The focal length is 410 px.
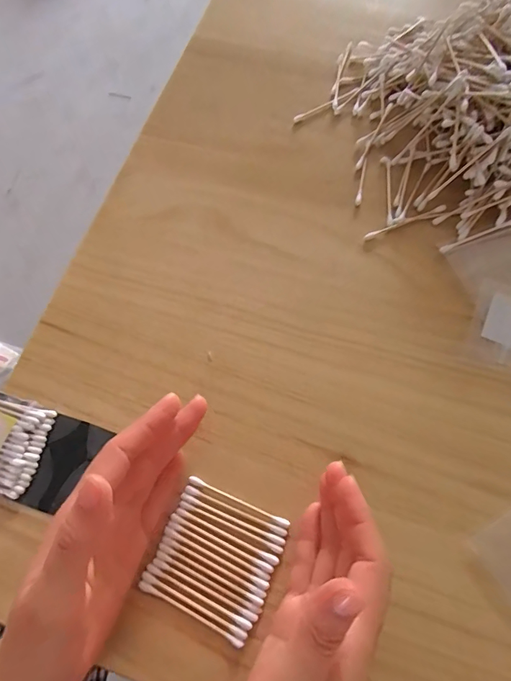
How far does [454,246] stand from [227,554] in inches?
10.67

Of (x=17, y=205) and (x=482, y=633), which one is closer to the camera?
(x=482, y=633)

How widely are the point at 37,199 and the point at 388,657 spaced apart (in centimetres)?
105.0

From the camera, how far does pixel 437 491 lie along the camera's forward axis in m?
0.259

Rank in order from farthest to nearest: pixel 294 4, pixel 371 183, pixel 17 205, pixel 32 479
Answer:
pixel 17 205
pixel 294 4
pixel 371 183
pixel 32 479

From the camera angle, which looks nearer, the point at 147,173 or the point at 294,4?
the point at 147,173

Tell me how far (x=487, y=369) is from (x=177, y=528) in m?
0.232

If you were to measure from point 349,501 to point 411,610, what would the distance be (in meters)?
0.086

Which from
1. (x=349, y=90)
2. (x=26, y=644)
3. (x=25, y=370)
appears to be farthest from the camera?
(x=349, y=90)

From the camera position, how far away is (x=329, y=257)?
12.51 inches

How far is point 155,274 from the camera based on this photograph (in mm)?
313

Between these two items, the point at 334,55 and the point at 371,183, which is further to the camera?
the point at 334,55

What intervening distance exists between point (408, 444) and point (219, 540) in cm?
13.6

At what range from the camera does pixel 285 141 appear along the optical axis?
14.05 inches

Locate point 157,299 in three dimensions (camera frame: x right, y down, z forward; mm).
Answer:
(-73, -31, 306)

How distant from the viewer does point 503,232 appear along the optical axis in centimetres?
31.7

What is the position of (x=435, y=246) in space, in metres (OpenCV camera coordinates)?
(0.139, -0.072, 0.316)

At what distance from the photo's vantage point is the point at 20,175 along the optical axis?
0.946 metres

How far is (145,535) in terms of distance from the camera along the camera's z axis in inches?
9.60

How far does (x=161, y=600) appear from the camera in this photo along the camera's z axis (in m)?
0.241

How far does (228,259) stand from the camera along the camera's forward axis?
12.54 inches

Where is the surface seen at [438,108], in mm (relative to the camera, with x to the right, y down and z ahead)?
(143, -182, 320)

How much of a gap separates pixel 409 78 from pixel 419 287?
18.6 cm
